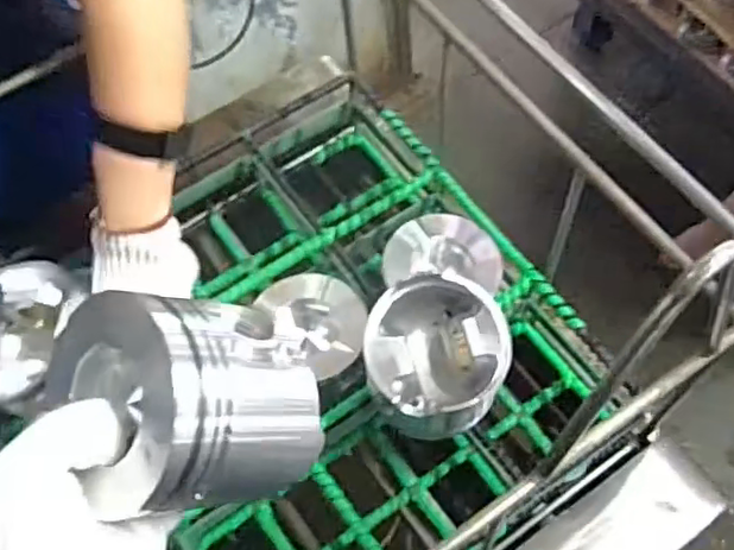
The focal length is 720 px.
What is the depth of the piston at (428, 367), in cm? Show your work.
Edge pixels: (434, 274), (434, 441)
True span ≈ 13.7 cm
Span in pixels = 441 − 274 = 167 px
Distance = focal length × true span ÷ span in pixels = 720 × 13.7 ÷ 167 = 59.1 cm
